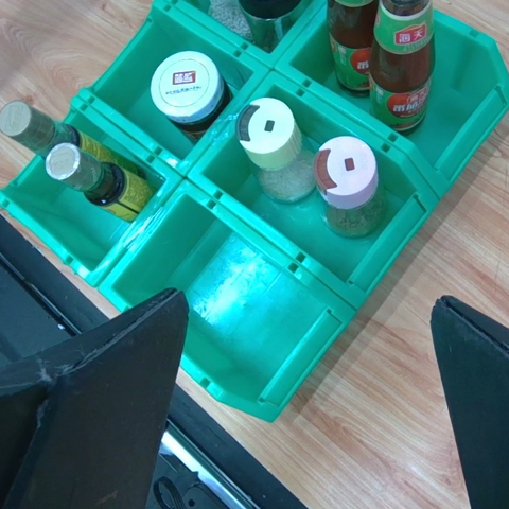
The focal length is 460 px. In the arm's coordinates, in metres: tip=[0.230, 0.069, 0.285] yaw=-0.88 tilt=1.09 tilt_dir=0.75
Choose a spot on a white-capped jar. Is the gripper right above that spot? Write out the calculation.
White-capped jar: at (191, 90)
Spot straight below the gripper: (345, 330)
Offset right in the image ≈ -0.121 m
Offset up in the image ≈ 0.196 m
Image right, in the arm's axes = (cos(yaw), sin(yaw)) = (cos(-0.88), sin(-0.88)) = (0.637, -0.771)
Image up, in the arm's axes = (-sin(yaw), cos(yaw)) = (0.771, 0.637)
Move = offset right · image right + offset up · image up = -0.121 · (0.637, -0.771) + 0.196 · (0.771, 0.637) = (0.074, 0.218) m
Goal = tip + move = (0.230, 0.069) + (0.074, 0.218) = (0.304, 0.287) m
Length of the move = √(0.074² + 0.218²) = 0.230 m
Lined up (within 0.02 m)? 0.230 ≥ 0.02, so no
